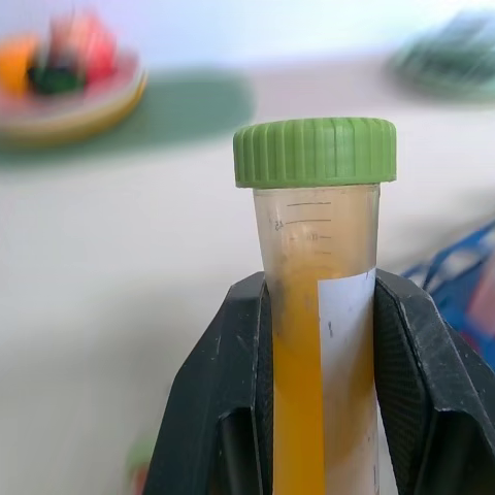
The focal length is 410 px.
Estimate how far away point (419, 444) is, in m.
0.06
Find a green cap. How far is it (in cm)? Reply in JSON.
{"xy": [305, 152], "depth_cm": 7.3}
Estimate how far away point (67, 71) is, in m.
0.46
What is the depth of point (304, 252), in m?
0.08
